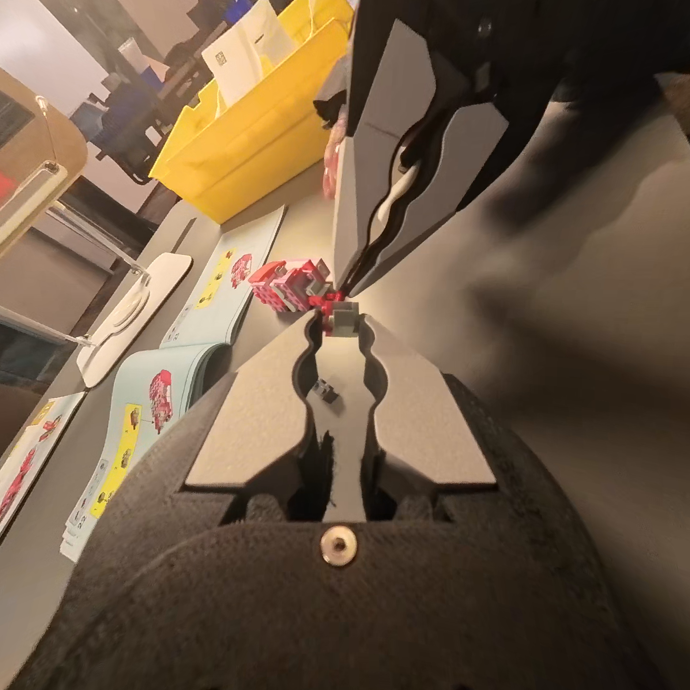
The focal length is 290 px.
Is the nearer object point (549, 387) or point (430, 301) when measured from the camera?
point (549, 387)

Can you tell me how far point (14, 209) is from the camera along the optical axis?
329 mm

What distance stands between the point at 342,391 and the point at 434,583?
143 millimetres

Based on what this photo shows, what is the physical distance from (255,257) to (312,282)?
0.139 metres

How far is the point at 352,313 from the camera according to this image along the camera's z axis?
0.134m

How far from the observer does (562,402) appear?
0.127m

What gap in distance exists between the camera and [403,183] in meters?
0.164

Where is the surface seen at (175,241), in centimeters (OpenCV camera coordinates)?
(-30.5, -18.6, 53.0)

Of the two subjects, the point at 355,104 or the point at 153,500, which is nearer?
the point at 153,500

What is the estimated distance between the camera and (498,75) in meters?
0.122

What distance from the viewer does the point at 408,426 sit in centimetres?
7.7

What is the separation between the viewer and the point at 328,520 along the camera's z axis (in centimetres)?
15.1

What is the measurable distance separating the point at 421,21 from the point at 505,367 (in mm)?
145

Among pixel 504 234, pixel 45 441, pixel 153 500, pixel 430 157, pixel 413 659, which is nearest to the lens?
pixel 413 659

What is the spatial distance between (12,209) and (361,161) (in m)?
0.437

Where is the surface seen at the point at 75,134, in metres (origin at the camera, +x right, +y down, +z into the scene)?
(-0.346, -0.270, 0.376)

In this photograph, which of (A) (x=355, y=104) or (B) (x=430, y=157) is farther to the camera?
(B) (x=430, y=157)

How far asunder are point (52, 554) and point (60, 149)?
0.453 m

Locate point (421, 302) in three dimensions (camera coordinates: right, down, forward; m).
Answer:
(0.050, -0.027, 0.191)

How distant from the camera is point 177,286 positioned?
418 mm

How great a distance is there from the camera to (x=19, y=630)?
8.89 inches

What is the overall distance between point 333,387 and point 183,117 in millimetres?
536

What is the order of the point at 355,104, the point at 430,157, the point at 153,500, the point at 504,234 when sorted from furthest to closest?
the point at 504,234 > the point at 430,157 > the point at 355,104 > the point at 153,500
